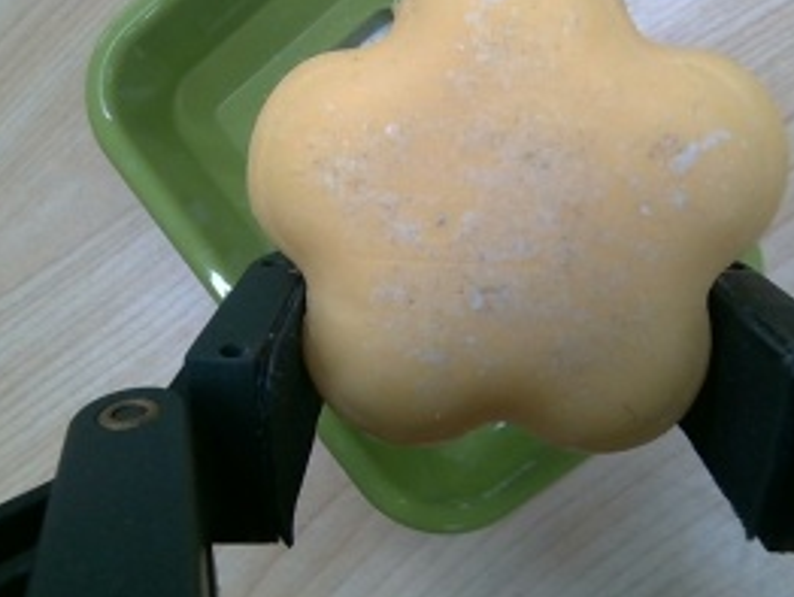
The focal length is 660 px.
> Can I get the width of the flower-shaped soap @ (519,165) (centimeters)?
roughly 6.1 centimeters
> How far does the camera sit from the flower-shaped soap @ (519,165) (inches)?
roughly 2.9 inches
